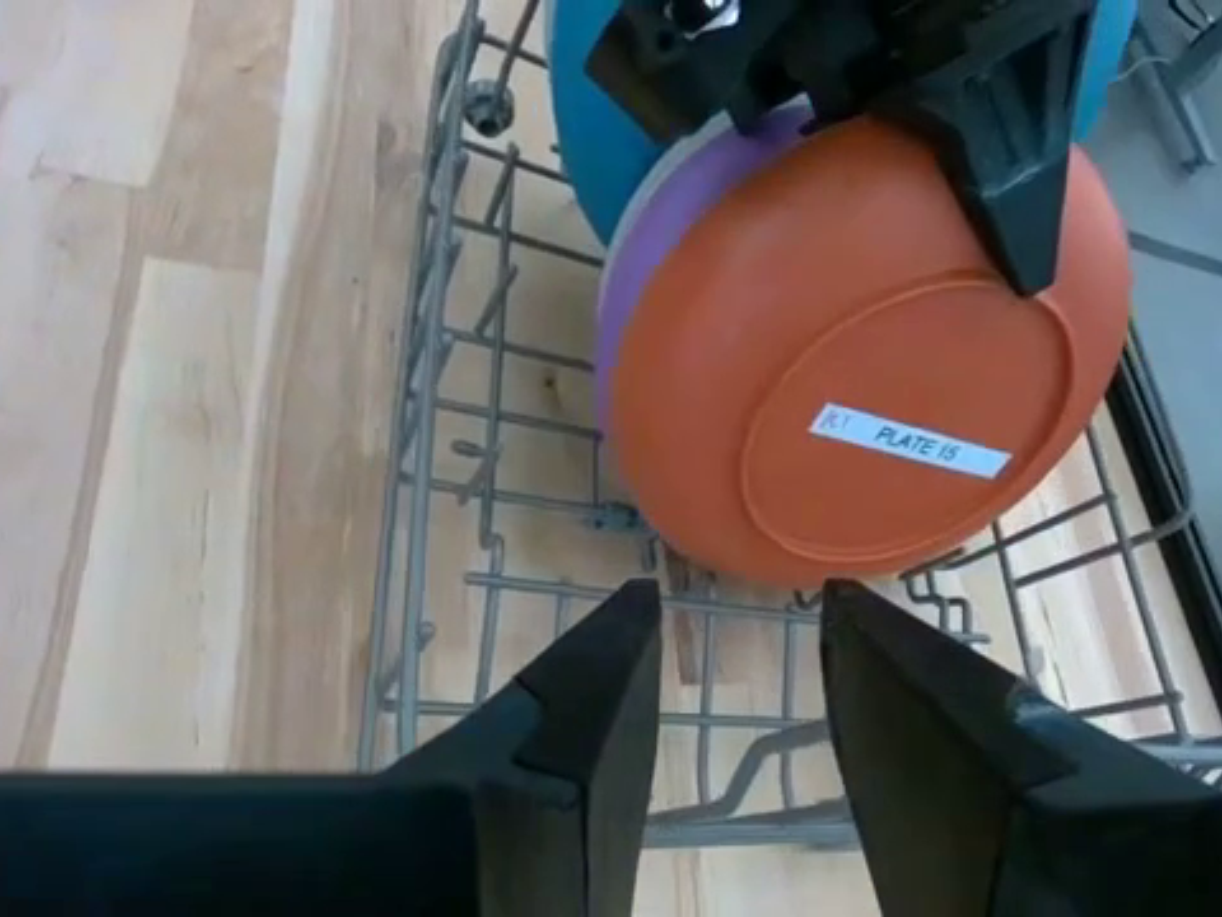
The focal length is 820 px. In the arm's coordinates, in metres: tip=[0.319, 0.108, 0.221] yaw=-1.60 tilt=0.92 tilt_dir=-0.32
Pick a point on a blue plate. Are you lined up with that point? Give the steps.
Blue plate: at (604, 149)
Going straight down, the gripper lands at: (464, 802)
Error right in the picture ≈ 0.011 m
Error up in the picture ≈ 0.235 m
Picture right, in the arm's axes = (cos(yaw), sin(yaw)) = (cos(-1.60), sin(-1.60)) = (-0.029, -1.000)
Picture up, in the arm's axes = (-sin(yaw), cos(yaw)) = (1.000, -0.029)
Move = error right × picture right + error up × picture up = 0.011 × (-0.029, -1.000) + 0.235 × (1.000, -0.029) = (0.235, -0.018) m
New position = tip + move = (0.319, 0.108) + (0.235, -0.018) = (0.554, 0.090) m
Distance to move = √(0.235² + (-0.018)²) = 0.236 m
Lined up (within 0.02 m)? 0.236 ≥ 0.02, so no
